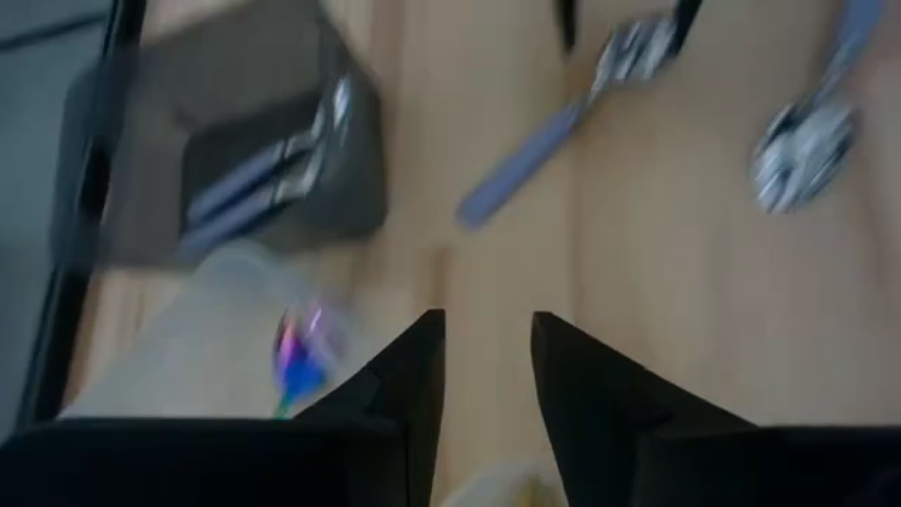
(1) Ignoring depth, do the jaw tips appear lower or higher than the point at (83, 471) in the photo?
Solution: The jaw tips are higher in the photo.
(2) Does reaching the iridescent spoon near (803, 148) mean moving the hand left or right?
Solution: For the iridescent spoon near (803, 148), it's right.
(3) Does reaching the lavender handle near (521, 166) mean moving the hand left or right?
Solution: For the lavender handle near (521, 166), it's right.
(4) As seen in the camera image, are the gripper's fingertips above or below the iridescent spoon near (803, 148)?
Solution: In the camera image, the gripper's fingertips are below the iridescent spoon near (803, 148).
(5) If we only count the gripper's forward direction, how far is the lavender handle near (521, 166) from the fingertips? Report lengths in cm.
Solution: Around 16.9 cm to go.
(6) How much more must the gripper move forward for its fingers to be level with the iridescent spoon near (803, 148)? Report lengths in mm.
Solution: Roughly 127 mm.
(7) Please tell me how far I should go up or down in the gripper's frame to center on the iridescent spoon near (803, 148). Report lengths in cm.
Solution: Go 3.1 cm up.
